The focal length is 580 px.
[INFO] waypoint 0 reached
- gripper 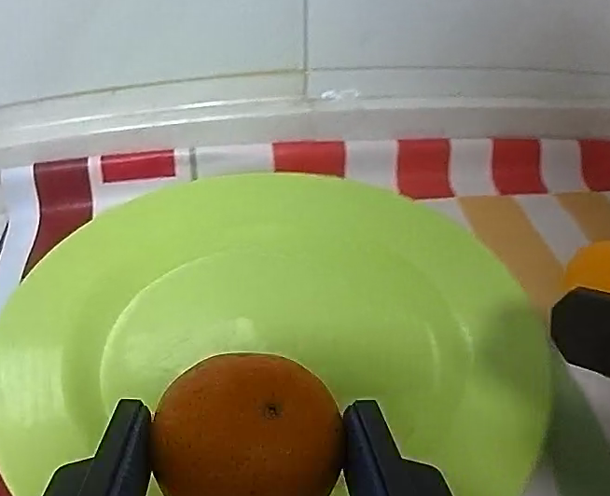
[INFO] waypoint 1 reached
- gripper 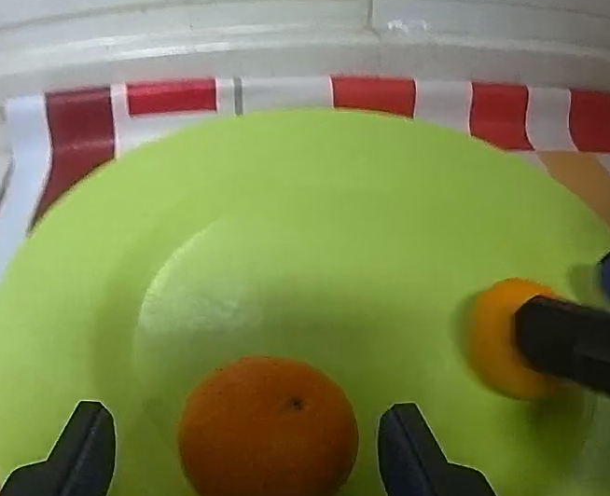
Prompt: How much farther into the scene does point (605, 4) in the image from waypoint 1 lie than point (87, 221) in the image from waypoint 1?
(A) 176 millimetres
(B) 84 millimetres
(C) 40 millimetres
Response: (B)

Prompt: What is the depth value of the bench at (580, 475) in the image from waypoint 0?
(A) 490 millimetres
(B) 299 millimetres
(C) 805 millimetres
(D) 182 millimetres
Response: (D)

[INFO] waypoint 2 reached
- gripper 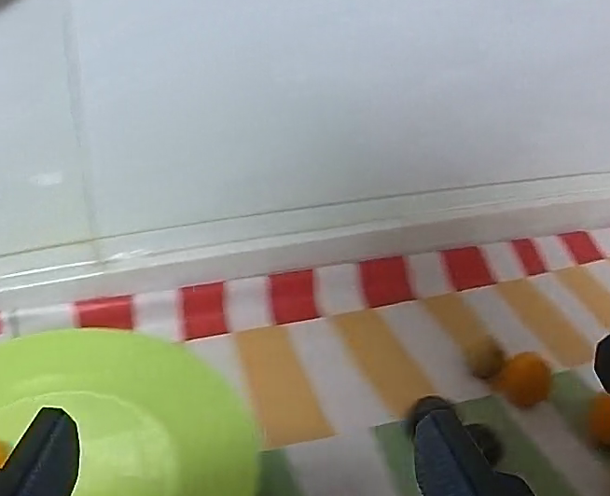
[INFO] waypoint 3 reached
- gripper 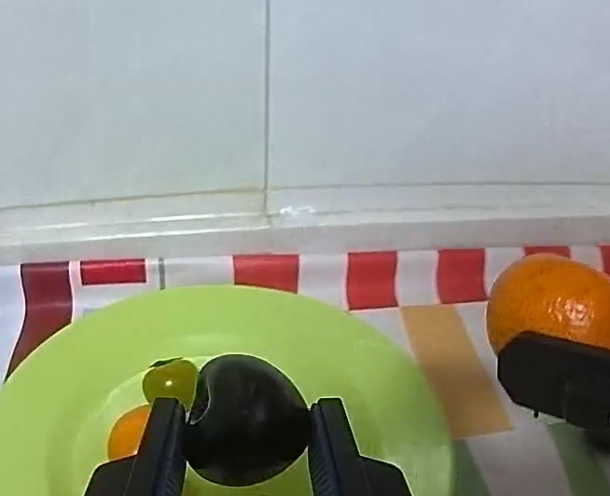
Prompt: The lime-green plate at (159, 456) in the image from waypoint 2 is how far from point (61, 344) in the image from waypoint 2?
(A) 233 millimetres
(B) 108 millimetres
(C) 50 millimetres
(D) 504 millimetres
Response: (B)

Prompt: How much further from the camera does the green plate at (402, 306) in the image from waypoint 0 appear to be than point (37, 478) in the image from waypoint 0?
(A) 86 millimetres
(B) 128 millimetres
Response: (A)

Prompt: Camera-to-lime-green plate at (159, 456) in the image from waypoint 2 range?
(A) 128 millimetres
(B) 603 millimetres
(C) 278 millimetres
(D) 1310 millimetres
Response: (C)

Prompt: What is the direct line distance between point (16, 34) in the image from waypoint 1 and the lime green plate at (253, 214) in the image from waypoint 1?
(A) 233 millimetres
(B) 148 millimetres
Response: (B)

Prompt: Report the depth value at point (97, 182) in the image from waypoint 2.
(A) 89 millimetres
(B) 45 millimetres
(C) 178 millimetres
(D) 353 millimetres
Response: (D)

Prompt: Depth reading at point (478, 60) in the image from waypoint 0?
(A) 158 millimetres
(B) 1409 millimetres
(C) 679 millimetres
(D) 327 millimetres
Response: (D)

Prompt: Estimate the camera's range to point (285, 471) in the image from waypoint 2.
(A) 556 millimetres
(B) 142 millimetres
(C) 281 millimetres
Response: (C)

